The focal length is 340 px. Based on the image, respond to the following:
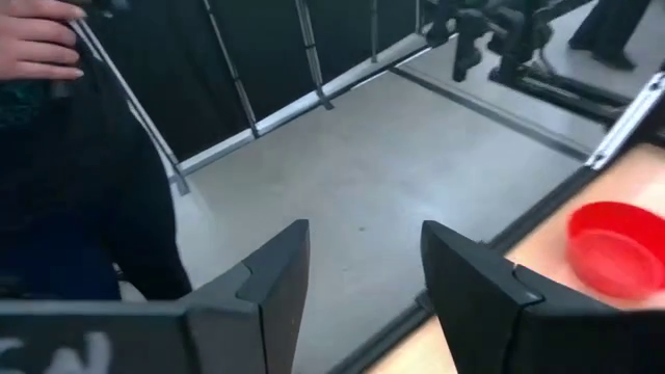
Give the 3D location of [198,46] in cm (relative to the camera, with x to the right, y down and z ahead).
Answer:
(-73.5, -78.7, 187.0)

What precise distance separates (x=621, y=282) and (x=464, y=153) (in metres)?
1.58

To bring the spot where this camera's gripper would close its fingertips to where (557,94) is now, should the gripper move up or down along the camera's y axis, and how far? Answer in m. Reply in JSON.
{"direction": "up", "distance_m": 0.199}

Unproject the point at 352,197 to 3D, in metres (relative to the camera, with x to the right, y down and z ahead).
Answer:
(0.116, 0.056, 1.765)

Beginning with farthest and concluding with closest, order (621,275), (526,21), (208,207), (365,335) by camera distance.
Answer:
(208,207), (365,335), (526,21), (621,275)

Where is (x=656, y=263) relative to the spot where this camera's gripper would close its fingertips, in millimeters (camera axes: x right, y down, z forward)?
(374, 72, 285)

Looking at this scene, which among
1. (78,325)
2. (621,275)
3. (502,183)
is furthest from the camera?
(502,183)

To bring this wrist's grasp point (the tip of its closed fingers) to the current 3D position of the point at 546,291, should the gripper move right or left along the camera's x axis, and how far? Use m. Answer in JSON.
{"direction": "right", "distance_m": 0.031}

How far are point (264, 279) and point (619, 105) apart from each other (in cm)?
72.8

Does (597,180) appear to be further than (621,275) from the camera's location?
Yes

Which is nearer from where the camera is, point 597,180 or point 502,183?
point 597,180

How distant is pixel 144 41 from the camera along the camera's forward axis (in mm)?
1706

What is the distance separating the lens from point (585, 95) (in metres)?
0.63

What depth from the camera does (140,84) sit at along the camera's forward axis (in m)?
1.81

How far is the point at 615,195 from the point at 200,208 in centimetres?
182.0

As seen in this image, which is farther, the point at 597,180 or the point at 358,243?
the point at 358,243

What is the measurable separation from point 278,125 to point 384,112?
741 millimetres

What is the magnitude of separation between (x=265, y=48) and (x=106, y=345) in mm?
2287

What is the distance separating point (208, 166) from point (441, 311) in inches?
87.78

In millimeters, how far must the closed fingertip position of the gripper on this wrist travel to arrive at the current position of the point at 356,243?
1471

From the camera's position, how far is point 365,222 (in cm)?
163.3

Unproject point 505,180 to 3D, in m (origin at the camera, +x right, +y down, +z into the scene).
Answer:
(0.883, -0.035, 1.691)

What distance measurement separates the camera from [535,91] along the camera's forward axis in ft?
2.21

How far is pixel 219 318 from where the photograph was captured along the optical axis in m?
0.04

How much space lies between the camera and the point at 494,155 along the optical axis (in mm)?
1831

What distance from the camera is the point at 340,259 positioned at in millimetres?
1505

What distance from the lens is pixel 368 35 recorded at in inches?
100.16
